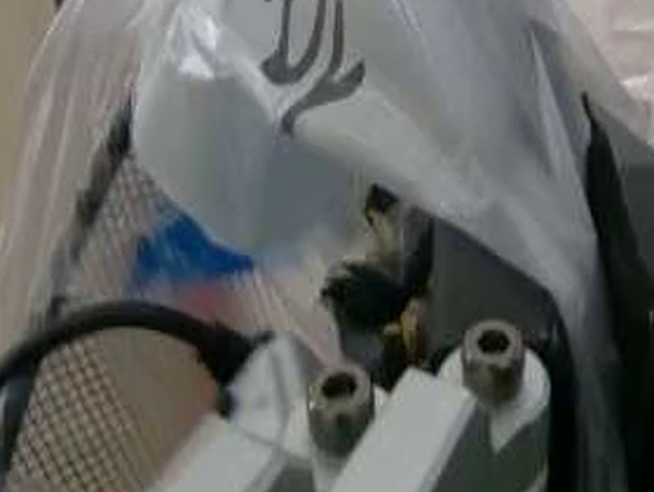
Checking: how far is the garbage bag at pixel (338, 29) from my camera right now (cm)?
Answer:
13.4 cm
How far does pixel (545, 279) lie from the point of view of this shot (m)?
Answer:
0.101 m
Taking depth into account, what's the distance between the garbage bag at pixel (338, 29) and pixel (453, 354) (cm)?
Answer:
5.8 cm
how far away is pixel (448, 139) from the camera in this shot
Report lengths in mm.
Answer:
113 mm
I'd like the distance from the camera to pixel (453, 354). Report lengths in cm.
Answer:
9.2 cm
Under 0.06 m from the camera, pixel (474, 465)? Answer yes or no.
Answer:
no
